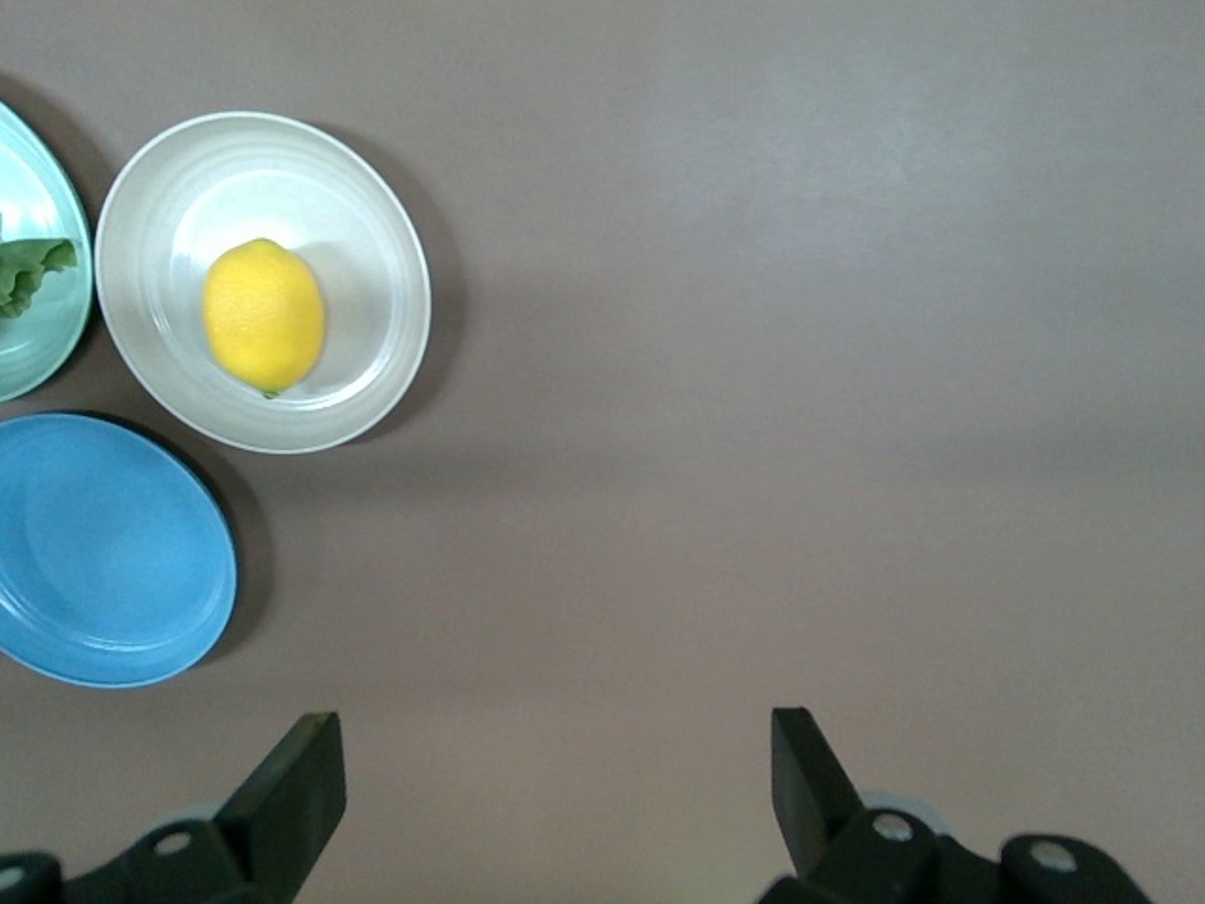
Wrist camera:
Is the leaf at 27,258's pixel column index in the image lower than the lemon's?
yes

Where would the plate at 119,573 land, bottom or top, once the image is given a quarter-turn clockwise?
top

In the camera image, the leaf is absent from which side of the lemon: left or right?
right

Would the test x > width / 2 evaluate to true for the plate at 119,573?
no

